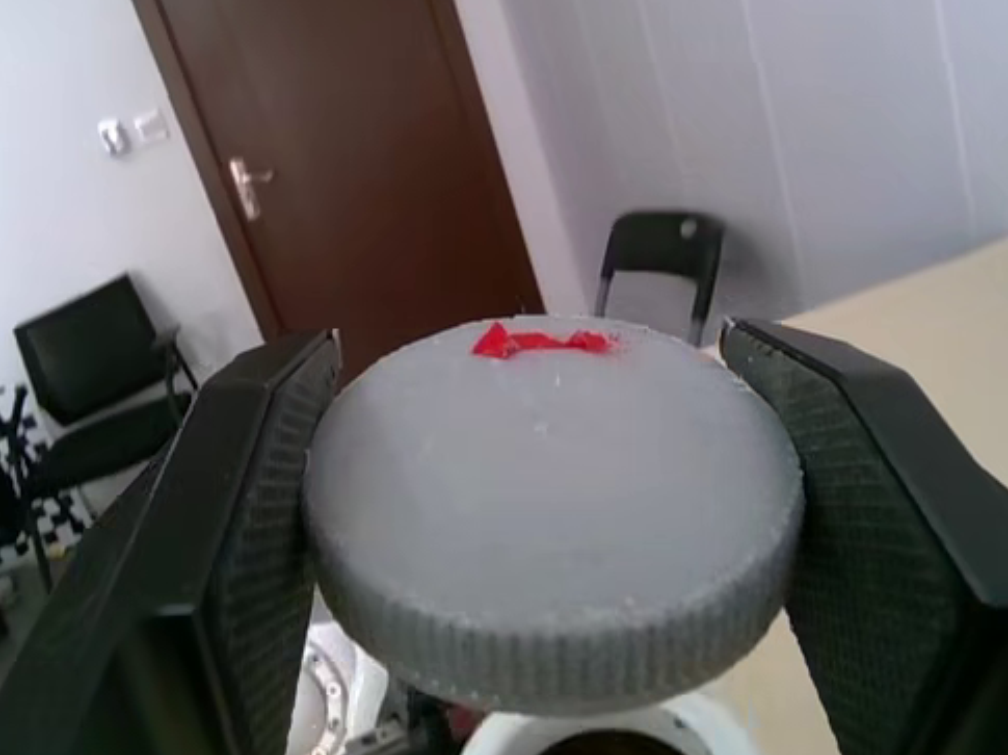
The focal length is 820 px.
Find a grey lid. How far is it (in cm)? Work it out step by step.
Position in the image: (553, 533)
Edges: (306, 514), (799, 514)
Span in pixels = 799 - 306 = 493 px
Physical span ≈ 4.6 cm
Depth = focal length * physical span / span in pixels = 820 * 4.6 / 493 = 7.7 cm
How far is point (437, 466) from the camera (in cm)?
8.2
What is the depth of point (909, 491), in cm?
6.4
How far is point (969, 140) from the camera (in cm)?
88.8
